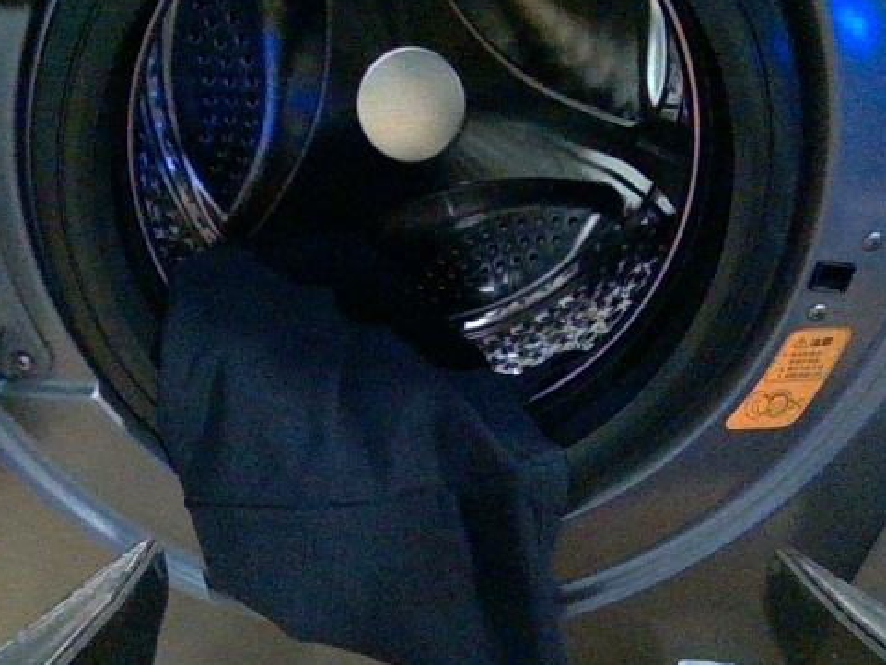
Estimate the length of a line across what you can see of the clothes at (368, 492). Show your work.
Actual size ≈ 26.3 cm
Opposite edges: (161, 388), (559, 589)
Size in pixels = √((559 - 161)² + (589 - 388)²) = 446 px
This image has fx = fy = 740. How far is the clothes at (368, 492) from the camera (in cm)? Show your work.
Distance from the camera = focal length · actual size / size in pixels = 740 · 26.3 / 446 = 43.6 cm
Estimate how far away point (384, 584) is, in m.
0.438
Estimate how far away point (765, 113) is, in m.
0.326
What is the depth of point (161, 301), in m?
0.450
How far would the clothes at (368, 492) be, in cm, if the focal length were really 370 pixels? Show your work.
Distance from the camera = focal length · actual size / size in pixels = 370 · 26.3 / 446 = 21.8 cm
